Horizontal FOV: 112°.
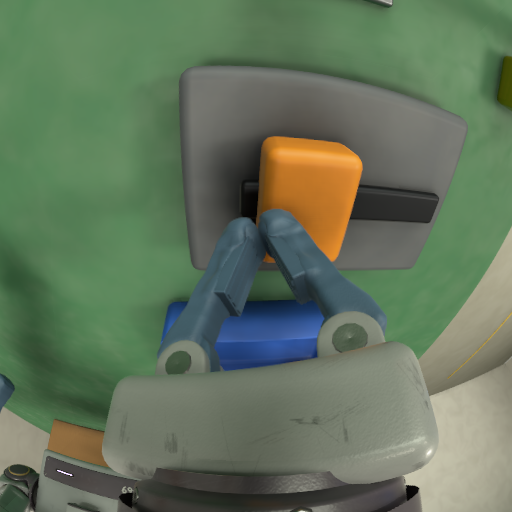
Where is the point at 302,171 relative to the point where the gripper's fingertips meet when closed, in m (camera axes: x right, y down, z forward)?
(0.017, -0.024, -0.018)

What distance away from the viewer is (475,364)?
3.290 metres

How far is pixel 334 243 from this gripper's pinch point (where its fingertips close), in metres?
0.038

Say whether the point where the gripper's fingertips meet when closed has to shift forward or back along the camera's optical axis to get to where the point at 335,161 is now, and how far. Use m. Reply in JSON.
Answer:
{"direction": "back", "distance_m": 0.020}

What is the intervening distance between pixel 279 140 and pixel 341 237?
0.057 metres

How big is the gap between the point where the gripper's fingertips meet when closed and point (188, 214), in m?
0.051

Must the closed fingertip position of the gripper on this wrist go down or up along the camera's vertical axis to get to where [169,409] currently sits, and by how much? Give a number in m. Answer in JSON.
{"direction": "down", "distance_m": 0.044}

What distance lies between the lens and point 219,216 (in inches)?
5.85

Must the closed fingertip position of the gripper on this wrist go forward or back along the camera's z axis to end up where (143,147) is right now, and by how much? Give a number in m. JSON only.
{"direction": "forward", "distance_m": 0.037}

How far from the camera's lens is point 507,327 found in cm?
254.0

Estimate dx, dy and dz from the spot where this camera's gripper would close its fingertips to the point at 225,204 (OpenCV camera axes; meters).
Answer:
(-0.020, -0.017, 0.022)

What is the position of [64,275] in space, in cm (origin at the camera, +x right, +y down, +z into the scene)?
(-20.4, 2.1, 22.6)

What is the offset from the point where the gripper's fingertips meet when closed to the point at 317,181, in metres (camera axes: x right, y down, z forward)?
(0.024, -0.021, -0.015)

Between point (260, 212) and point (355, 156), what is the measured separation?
0.169 feet

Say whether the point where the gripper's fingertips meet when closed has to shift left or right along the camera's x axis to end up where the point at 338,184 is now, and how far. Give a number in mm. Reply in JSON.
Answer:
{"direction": "right", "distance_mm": 34}

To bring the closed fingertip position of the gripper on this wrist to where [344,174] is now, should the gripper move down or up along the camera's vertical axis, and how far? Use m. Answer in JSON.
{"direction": "up", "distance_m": 0.024}

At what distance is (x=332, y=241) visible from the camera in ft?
0.421

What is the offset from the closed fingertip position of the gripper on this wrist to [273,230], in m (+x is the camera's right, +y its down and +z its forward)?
(0.004, 0.001, -0.019)

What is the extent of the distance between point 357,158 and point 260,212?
5.2cm

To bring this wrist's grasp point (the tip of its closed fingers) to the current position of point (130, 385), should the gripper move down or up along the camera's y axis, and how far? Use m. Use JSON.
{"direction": "down", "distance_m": 0.043}
